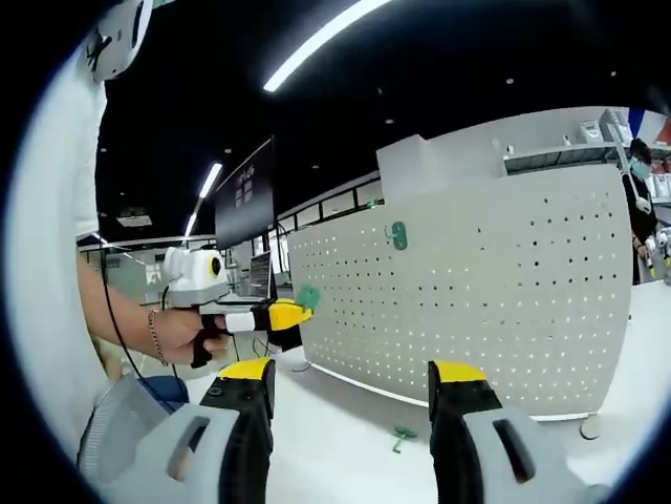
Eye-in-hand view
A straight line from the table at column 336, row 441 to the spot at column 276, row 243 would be 5220 mm long.
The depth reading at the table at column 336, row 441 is 270 mm.
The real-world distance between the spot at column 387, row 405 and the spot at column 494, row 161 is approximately 2779 mm.
